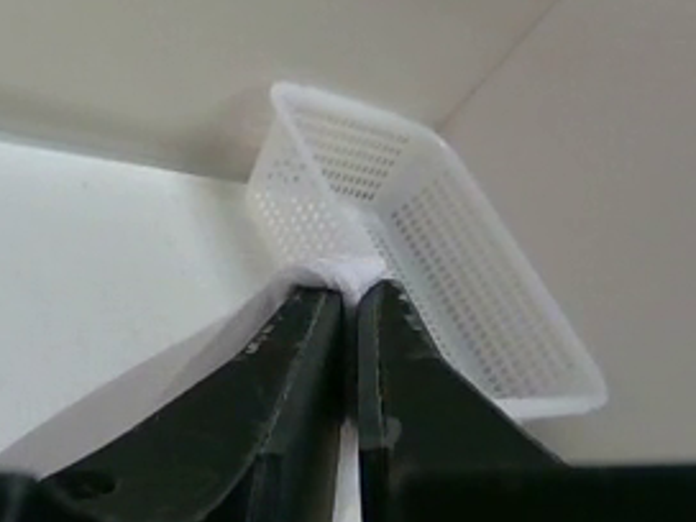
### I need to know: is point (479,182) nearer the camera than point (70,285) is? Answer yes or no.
no

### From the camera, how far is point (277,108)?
85.0 centimeters

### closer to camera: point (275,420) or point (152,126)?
point (275,420)

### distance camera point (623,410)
88.1 centimeters

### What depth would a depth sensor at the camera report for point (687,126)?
85.3 centimeters

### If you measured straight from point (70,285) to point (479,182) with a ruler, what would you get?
45.2 centimeters

